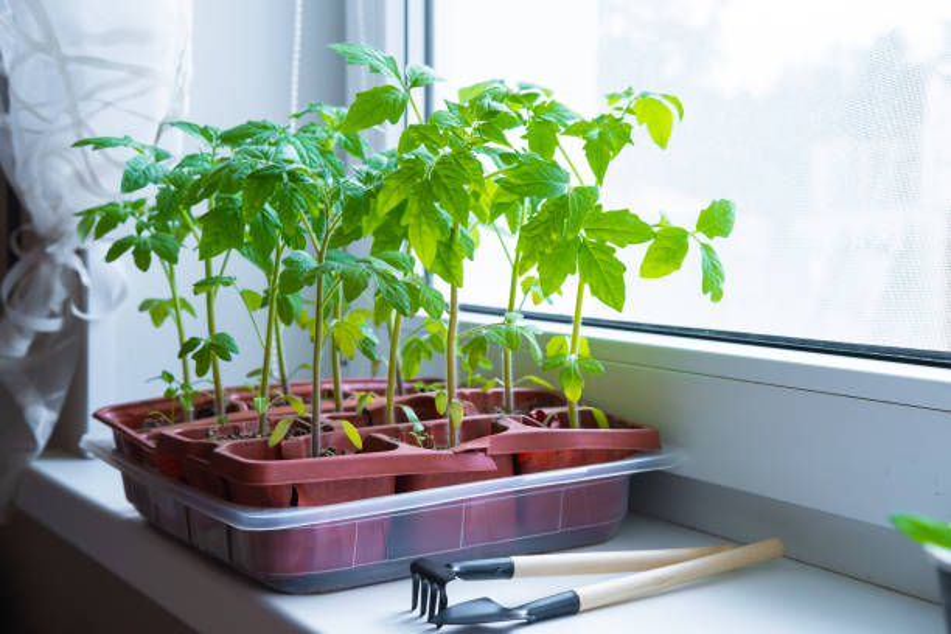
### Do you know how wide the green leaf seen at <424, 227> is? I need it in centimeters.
about 2.5cm

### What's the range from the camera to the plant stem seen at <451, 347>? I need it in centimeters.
about 89.0cm

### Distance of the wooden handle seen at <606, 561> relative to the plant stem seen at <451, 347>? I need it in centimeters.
about 17.3cm

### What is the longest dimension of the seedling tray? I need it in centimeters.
about 32.6cm

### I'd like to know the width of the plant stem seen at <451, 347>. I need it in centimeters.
about 0.5cm

